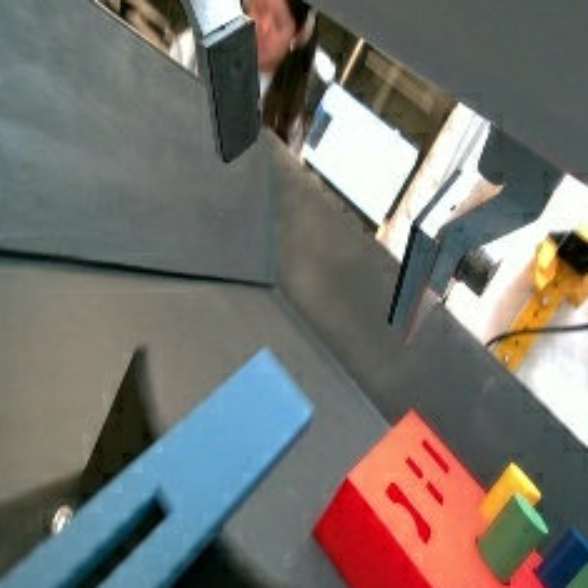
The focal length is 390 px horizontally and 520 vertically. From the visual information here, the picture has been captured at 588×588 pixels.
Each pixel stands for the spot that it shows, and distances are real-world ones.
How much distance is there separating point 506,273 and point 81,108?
1.935ft

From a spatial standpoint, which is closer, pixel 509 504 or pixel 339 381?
pixel 509 504

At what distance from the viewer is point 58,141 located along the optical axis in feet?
1.13

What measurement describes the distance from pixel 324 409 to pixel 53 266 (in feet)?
0.99

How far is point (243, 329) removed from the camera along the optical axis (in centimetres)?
48.0

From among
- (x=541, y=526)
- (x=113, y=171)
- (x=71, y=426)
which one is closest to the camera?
(x=71, y=426)

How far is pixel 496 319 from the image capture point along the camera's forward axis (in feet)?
1.95

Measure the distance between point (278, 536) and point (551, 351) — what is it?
491 mm

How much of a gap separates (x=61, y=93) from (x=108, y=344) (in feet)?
0.60

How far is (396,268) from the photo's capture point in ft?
1.93

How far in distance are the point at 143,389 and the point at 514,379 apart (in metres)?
0.49

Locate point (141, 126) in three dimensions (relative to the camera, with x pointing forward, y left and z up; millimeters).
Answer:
(432, 170, 140)

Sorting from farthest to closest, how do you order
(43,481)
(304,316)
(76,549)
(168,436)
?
(304,316) → (43,481) → (168,436) → (76,549)

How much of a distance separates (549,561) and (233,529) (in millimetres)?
325

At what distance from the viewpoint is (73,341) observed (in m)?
0.29

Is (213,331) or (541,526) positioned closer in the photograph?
(541,526)

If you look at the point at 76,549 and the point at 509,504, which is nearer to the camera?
the point at 76,549

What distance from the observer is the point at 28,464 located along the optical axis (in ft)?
0.69

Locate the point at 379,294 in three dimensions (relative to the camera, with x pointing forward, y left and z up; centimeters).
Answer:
(59.3, -12.9, 0.0)

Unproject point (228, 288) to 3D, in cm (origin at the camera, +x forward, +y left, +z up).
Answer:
(53.3, 8.8, 0.5)

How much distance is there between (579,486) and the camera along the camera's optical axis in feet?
1.54

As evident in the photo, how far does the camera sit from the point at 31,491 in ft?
0.64

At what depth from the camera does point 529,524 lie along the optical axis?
0.32m
